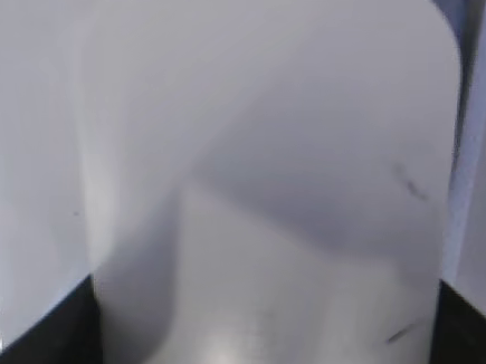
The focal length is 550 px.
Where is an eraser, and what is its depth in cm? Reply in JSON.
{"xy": [275, 107], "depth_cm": 8.5}
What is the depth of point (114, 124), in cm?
8.7
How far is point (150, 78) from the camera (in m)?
0.085
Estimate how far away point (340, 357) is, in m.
0.097
